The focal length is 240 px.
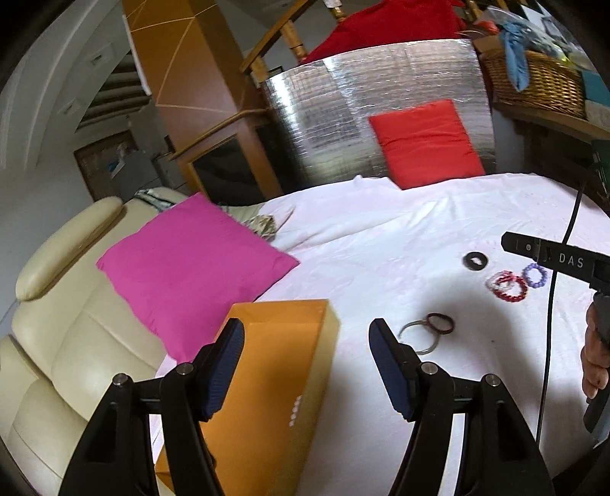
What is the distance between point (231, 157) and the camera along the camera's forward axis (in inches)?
35.07

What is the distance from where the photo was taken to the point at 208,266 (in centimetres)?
49.1

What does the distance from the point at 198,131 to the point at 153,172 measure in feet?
12.430

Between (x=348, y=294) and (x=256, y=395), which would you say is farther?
(x=348, y=294)

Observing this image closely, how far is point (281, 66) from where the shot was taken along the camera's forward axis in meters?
3.236

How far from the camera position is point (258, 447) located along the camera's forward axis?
24.7 cm

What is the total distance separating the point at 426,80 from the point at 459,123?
9.36 inches

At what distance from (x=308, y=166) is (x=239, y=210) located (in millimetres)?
415

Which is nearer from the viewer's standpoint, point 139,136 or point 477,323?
point 477,323

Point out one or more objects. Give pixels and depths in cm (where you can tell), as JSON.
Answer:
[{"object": "dark brown ring", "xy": [452, 324]}, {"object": "red bead bracelet", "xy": [509, 295]}, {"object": "cream sofa", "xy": [61, 324]}, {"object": "orange box", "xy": [275, 382], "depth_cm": 33.0}, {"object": "pink pillow", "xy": [191, 267], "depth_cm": 47.4}, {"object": "red cushion", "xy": [427, 141], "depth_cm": 73.9}]

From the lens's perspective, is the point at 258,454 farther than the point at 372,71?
No

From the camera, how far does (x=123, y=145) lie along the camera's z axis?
3048mm

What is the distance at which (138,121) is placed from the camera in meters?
3.515

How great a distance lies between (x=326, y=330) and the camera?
32.4 cm

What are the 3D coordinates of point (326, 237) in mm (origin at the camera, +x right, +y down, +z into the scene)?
(63, -68, 650)

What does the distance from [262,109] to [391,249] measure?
0.849m

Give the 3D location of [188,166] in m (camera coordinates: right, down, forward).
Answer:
(-0.539, -0.443, 0.930)

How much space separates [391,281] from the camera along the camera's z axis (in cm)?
41.6
